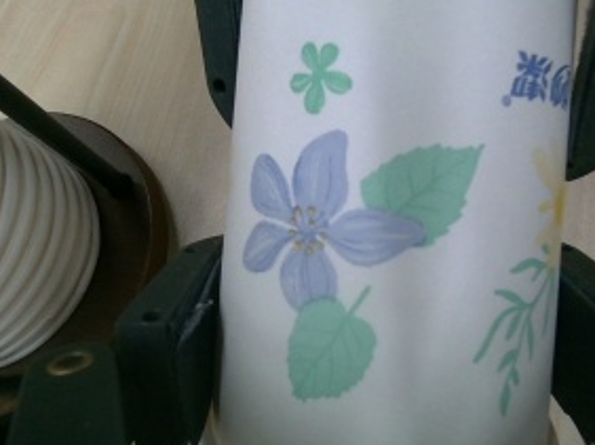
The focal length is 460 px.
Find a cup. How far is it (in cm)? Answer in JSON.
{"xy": [389, 283], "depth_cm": 5.1}
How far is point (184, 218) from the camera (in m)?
0.156
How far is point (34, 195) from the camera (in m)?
0.119
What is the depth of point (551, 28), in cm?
5.4
